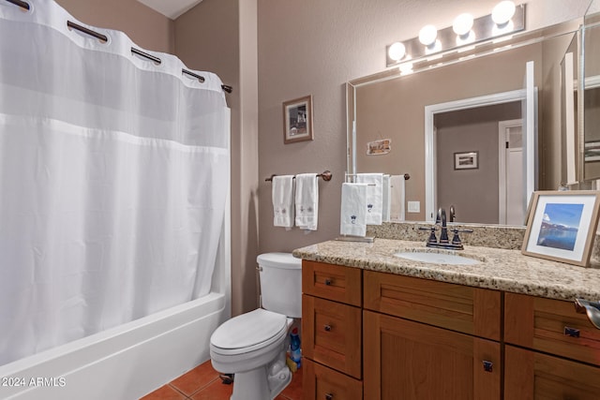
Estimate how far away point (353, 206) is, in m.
1.51
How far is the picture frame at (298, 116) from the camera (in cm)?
190.3
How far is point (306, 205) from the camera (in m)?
1.80
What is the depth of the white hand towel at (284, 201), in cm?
189.7
